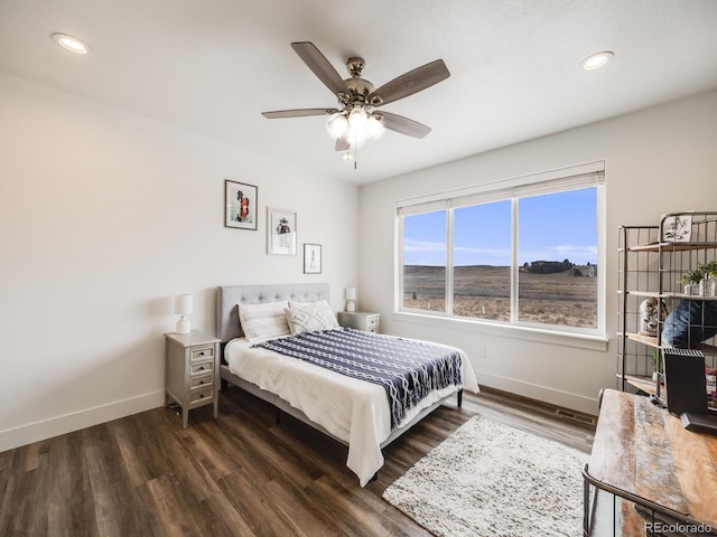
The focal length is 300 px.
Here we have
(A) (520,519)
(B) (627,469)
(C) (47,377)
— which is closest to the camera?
(B) (627,469)

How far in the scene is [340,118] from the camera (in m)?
1.97

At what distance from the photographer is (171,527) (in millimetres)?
1570

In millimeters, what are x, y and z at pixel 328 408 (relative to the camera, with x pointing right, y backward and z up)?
(-205, -2041, -971)

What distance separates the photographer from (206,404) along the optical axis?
9.21 ft

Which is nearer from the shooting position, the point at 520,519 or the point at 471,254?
the point at 520,519

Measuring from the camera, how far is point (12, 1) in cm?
158

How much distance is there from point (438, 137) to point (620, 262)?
2074 millimetres

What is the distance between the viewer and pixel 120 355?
8.87ft

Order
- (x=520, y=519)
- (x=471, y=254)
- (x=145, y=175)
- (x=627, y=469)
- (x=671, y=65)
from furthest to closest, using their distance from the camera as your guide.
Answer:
(x=471, y=254) > (x=145, y=175) > (x=671, y=65) > (x=520, y=519) > (x=627, y=469)

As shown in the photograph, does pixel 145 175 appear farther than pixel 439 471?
Yes

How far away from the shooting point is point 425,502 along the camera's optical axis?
175 centimetres

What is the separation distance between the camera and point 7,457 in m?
2.12

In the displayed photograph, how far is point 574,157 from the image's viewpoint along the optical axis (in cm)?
292

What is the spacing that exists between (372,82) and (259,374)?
8.45 feet

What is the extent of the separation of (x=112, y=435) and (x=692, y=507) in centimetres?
345

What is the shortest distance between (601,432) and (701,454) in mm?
310

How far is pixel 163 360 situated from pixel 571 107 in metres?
4.45

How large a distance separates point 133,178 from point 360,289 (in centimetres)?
326

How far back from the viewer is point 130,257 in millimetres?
2750

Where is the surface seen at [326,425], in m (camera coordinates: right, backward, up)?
(-0.22, -2.04, -1.09)

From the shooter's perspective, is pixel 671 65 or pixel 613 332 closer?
pixel 671 65

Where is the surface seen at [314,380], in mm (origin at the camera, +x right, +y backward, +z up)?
(-324, -2164, -824)
